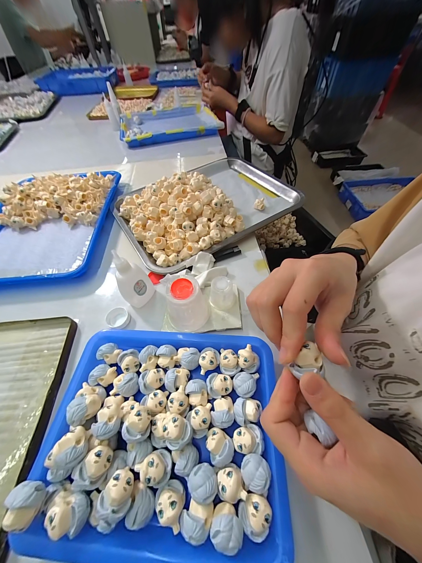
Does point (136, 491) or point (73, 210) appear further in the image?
point (73, 210)

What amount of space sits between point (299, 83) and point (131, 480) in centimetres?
107.1

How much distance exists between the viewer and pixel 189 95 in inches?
35.86

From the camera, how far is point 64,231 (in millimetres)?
387

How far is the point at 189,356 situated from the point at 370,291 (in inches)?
8.45

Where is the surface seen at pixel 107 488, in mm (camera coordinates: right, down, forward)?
(-79, 159, 150)

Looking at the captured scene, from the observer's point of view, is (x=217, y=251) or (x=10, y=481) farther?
(x=217, y=251)

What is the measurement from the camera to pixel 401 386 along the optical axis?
17.8 cm

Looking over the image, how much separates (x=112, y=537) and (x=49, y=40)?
246.1 centimetres

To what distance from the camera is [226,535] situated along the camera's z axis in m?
0.14

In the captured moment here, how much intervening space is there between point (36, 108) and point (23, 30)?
117.7 centimetres

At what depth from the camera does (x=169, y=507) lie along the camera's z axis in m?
0.15

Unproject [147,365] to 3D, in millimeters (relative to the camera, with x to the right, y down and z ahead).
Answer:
(-73, 96, 222)

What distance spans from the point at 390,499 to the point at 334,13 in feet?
9.77

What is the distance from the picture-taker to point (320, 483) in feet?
0.39

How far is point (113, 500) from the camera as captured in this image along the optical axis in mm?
146

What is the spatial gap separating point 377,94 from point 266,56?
6.721 ft

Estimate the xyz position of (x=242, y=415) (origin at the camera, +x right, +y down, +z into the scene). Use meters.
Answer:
(0.030, 0.129, 0.188)

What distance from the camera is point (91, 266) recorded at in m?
0.33

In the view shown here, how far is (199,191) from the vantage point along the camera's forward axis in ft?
1.20

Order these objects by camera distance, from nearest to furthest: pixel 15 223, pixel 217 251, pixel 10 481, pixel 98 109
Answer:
pixel 10 481 → pixel 217 251 → pixel 15 223 → pixel 98 109

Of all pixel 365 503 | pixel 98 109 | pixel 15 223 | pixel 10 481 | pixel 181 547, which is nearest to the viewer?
pixel 365 503
